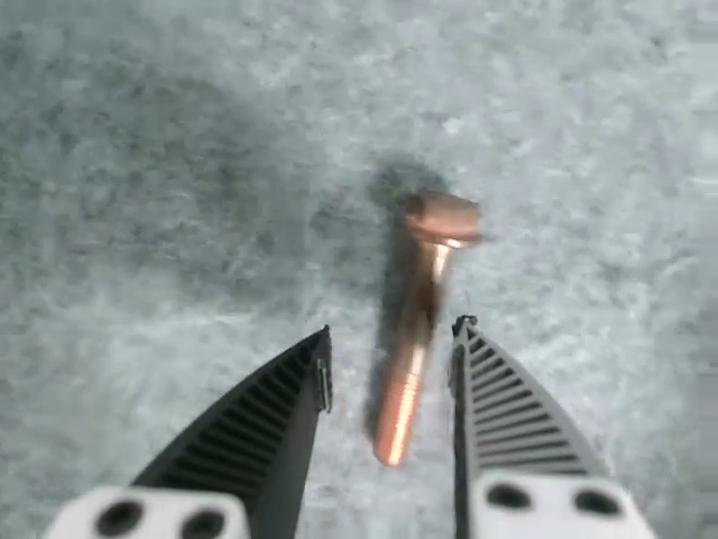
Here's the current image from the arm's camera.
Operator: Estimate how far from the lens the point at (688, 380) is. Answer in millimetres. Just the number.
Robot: 140
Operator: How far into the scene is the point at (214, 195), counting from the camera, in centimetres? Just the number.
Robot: 12.7
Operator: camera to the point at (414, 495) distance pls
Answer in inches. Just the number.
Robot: 5.8
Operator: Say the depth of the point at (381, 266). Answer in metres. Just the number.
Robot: 0.132
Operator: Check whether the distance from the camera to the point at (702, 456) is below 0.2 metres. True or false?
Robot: true
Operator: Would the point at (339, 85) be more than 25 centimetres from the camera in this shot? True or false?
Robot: false
